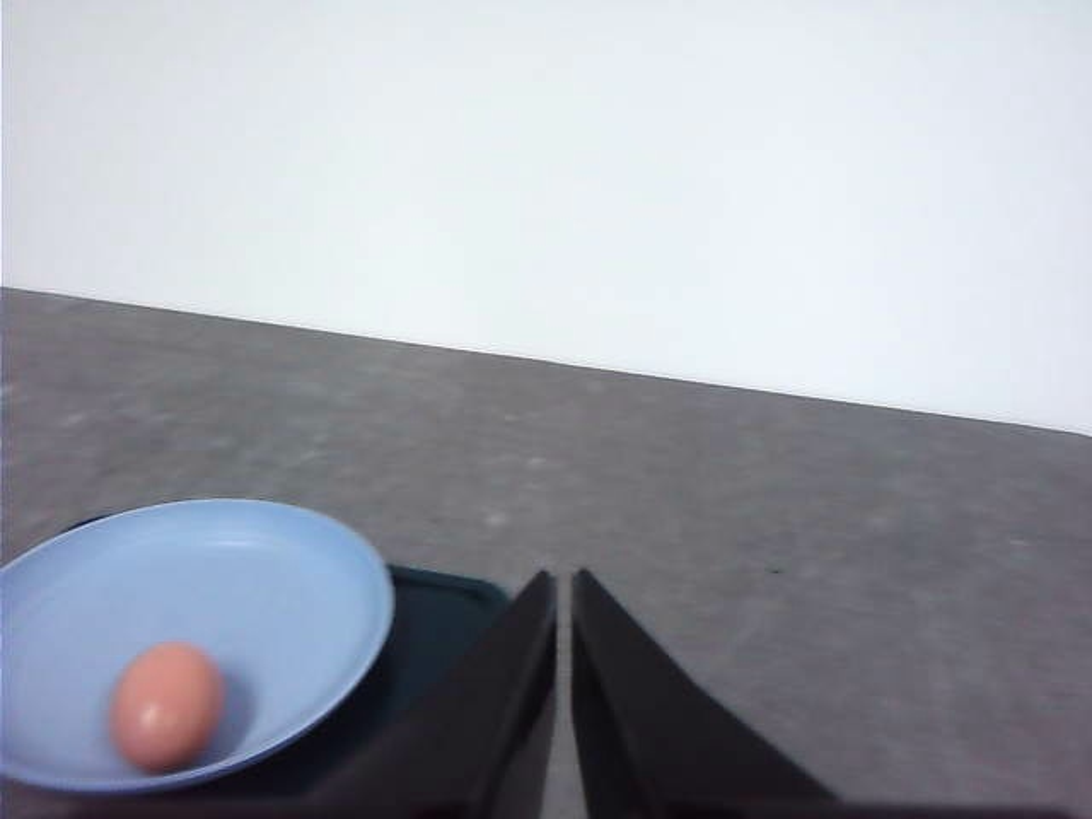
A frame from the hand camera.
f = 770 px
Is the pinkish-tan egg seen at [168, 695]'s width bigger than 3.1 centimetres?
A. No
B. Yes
B.
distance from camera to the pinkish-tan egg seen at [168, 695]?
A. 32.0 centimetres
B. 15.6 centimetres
A.
